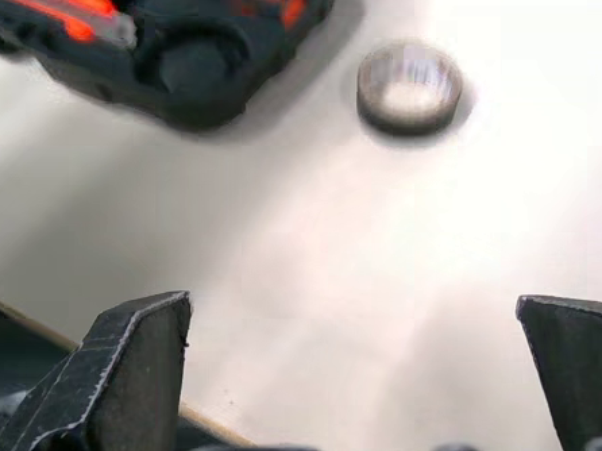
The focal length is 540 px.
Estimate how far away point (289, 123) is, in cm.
25.8
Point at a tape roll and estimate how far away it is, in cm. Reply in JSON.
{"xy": [409, 87], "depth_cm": 25.6}
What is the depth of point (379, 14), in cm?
28.4
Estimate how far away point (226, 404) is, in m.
0.207
